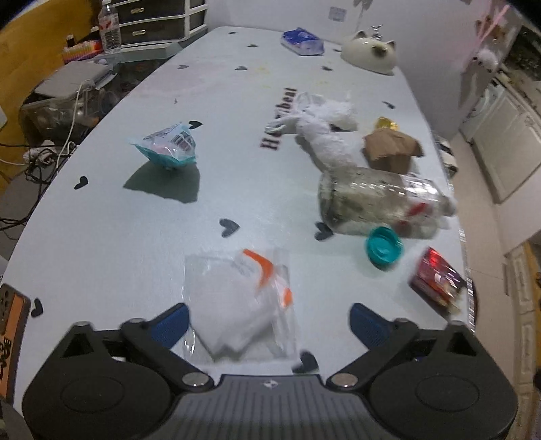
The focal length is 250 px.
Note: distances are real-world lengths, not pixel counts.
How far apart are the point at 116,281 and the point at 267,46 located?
29.28 inches

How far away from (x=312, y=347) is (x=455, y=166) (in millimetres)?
975

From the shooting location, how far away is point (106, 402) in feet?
0.141

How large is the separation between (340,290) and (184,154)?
0.248 metres

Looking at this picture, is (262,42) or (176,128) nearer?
(176,128)

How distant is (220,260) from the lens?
0.898ft

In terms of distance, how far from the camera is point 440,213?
0.298 metres

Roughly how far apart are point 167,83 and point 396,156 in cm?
48.7

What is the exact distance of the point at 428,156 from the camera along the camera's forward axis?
421 mm

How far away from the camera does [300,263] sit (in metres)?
0.286

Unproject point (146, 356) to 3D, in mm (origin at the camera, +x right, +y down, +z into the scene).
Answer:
(-41, 36, 70)

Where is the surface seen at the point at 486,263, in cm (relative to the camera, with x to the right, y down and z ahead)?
(146.8, 11.1, 123.6)

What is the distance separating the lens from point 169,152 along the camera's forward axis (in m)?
0.272

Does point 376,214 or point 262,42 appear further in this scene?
point 262,42

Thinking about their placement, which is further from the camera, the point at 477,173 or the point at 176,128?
the point at 477,173

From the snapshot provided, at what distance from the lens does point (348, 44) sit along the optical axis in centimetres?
54.7

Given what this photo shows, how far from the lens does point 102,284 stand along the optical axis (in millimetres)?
246
